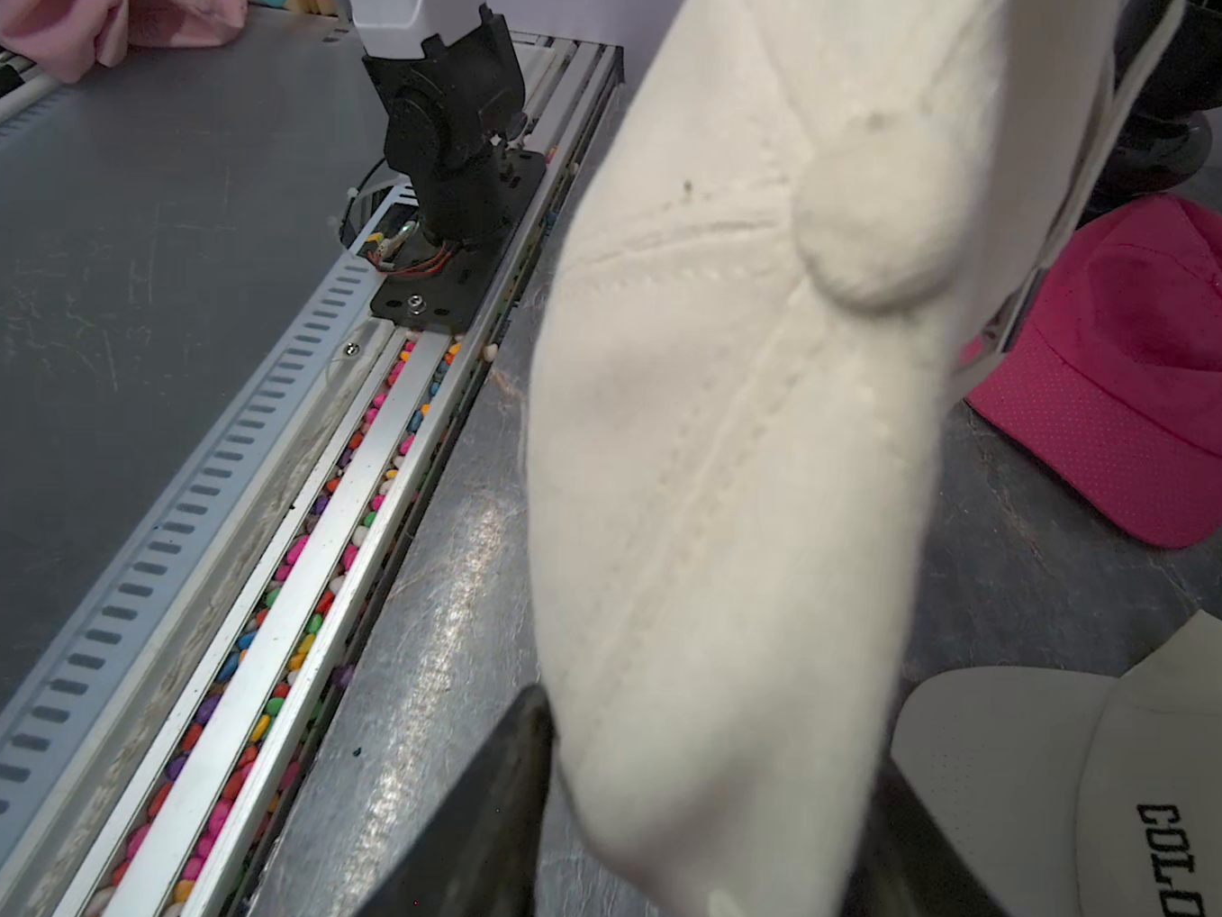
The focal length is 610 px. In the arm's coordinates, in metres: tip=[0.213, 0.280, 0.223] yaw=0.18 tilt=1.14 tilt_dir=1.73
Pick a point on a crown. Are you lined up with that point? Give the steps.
Crown: pixel (741, 415)
Where the gripper would land if lowered straight down: (651, 836)
Gap right in the picture ≈ 0.004 m
Gap up in the picture ≈ 0.016 m
Picture right, in the arm's axes = (cos(yaw), sin(yaw)) = (cos(0.18), sin(0.18)) = (0.984, 0.179)
Picture up, in the arm's axes = (-sin(yaw), cos(yaw)) = (-0.179, 0.984)
Move = gap right × picture right + gap up × picture up = 0.004 × (0.984, 0.179) + 0.016 × (-0.179, 0.984) = (0.001, 0.016) m
New position = tip + move = (0.213, 0.280) + (0.001, 0.016) = (0.214, 0.296) m
Length of the move = √(0.001² + 0.016²) = 0.016 m
Lined up (within 0.02 m)? 0.016 < 0.02, so yes
